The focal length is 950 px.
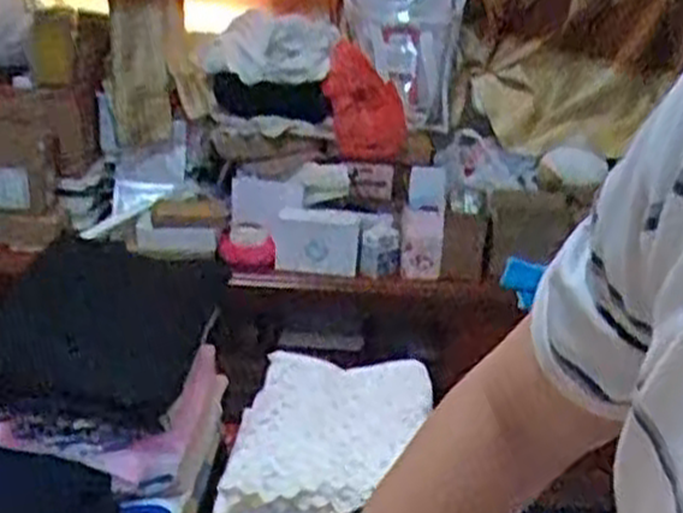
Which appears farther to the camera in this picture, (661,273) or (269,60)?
(269,60)

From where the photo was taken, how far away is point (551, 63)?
1.94m

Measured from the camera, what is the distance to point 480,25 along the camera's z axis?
1986 millimetres

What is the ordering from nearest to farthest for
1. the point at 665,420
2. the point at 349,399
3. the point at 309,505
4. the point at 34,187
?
the point at 665,420 → the point at 309,505 → the point at 349,399 → the point at 34,187

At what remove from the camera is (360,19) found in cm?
196.7

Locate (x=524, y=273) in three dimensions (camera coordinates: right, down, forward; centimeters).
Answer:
(35.2, 3.3, 180.6)

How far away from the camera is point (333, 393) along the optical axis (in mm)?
1209

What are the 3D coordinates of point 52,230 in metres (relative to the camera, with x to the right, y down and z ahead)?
(-0.546, -0.049, 1.805)

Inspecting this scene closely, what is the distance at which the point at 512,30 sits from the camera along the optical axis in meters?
1.97

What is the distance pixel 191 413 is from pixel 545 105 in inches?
44.34

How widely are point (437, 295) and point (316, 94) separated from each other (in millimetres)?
465

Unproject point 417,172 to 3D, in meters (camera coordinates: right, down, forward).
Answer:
(0.154, -0.169, 1.906)

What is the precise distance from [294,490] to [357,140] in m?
0.95

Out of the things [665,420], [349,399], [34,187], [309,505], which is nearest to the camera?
[665,420]

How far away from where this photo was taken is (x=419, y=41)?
1.96m

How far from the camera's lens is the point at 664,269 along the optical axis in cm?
28.7

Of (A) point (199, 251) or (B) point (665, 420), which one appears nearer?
(B) point (665, 420)

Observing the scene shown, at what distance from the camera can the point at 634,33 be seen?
1.91 m

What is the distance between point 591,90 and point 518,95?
148 millimetres

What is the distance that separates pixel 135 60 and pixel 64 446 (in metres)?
0.97

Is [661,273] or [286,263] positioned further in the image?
[286,263]

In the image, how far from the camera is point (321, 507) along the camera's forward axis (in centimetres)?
101.4

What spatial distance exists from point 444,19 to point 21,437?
1.30 meters
